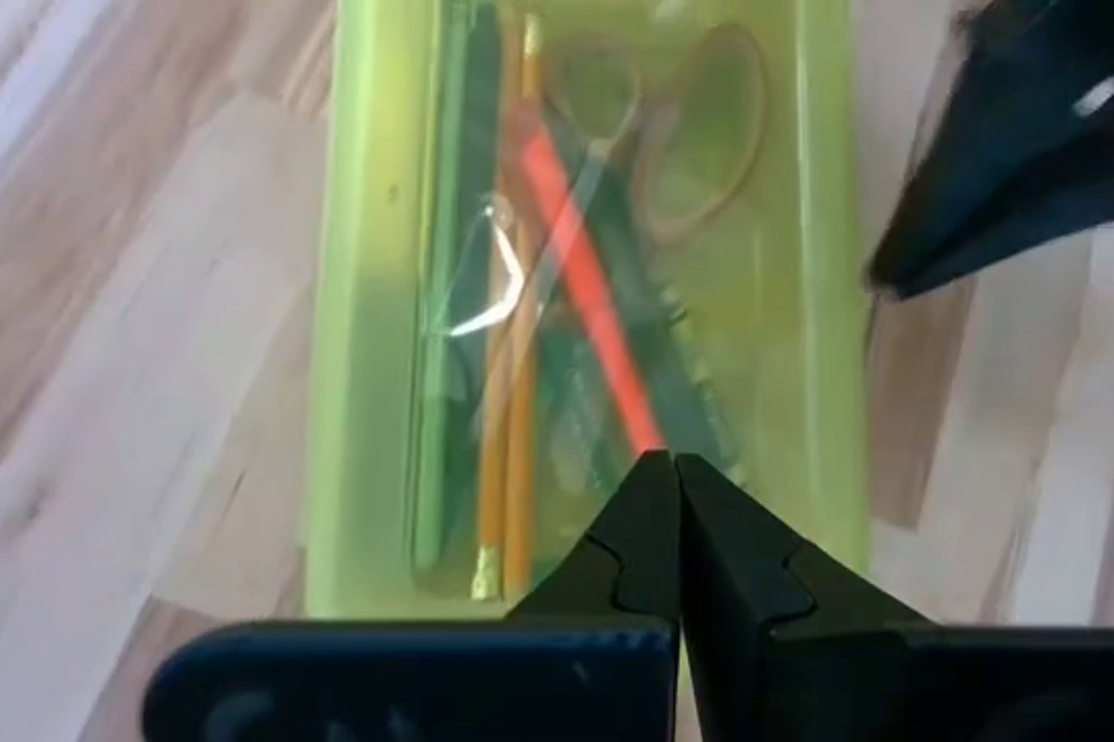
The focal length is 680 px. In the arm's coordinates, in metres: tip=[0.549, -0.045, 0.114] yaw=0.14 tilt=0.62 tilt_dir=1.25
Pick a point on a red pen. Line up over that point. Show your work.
Red pen: at (587, 285)
Where the gripper would land: (560, 500)
Offset right in the picture ~ 0.007 m
Offset up in the picture ~ 0.067 m
Picture right, in the arm's axes = (cos(yaw), sin(yaw)) = (cos(0.14), sin(0.14)) = (0.990, 0.140)
Picture up, in the arm's axes = (-sin(yaw), cos(yaw)) = (-0.140, 0.990)
Move = offset right * picture right + offset up * picture up = 0.007 * (0.990, 0.140) + 0.067 * (-0.140, 0.990) = (-0.002, 0.067) m
New position = tip + move = (0.549, -0.045) + (-0.002, 0.067) = (0.547, 0.022) m
Length of the move = sqrt((-0.002)**2 + 0.067**2) = 0.067 m
Lined up before moving (within 0.02 m)? 0.067 >= 0.02, so no
